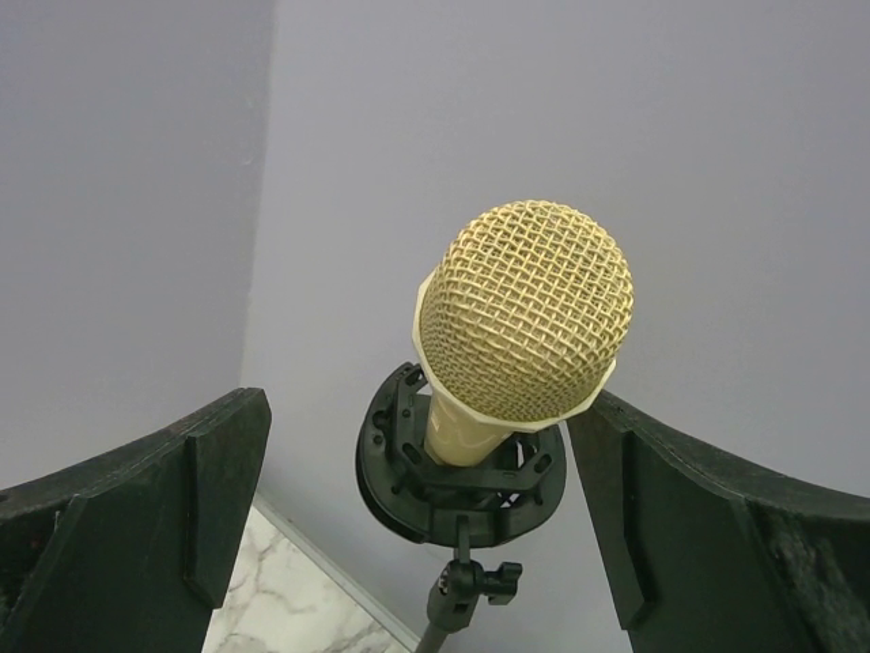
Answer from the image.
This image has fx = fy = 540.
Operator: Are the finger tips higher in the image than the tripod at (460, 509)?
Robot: Yes
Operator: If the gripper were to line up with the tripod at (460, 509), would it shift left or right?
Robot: Right
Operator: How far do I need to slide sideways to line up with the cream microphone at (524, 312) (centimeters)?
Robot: Right 2.2 centimeters
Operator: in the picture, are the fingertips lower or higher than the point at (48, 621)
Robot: Higher
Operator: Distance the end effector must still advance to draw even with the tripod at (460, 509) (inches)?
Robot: 0.7 inches
